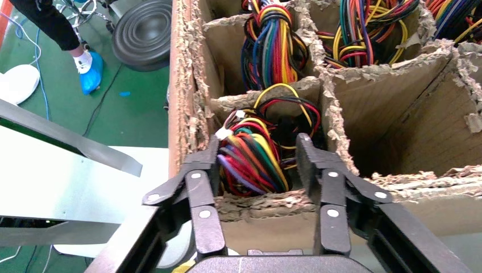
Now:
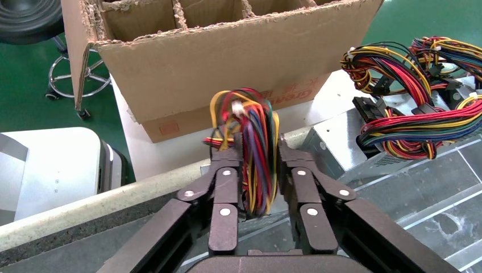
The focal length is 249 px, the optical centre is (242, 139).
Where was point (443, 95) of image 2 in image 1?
out of view
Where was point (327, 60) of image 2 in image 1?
out of view
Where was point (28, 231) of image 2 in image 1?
out of view
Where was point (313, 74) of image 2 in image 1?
out of view
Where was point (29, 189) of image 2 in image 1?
[139, 204]
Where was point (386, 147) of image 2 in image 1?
out of view
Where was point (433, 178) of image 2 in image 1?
out of view
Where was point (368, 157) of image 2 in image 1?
out of view
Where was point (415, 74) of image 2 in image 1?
out of view
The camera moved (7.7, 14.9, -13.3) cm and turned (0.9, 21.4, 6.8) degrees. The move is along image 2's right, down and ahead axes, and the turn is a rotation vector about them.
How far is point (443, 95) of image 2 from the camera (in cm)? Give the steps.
In image 1: out of view, so can't triangulate
Estimated depth ≈ 32.3 cm
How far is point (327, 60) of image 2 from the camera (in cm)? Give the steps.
In image 1: out of view, so can't triangulate
Estimated depth ≈ 41.0 cm
